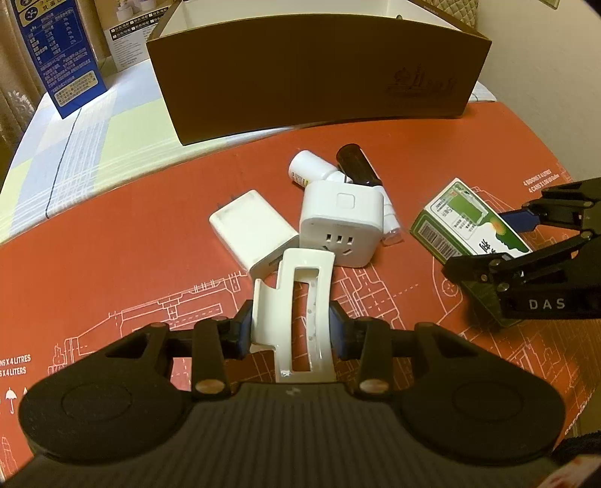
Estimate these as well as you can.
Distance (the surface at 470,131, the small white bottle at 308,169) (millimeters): 235
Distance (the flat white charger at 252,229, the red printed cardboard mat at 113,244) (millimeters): 129
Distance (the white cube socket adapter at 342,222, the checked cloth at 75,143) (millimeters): 360
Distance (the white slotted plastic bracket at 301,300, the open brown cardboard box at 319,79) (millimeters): 190
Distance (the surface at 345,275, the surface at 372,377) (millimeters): 128
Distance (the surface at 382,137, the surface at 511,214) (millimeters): 151
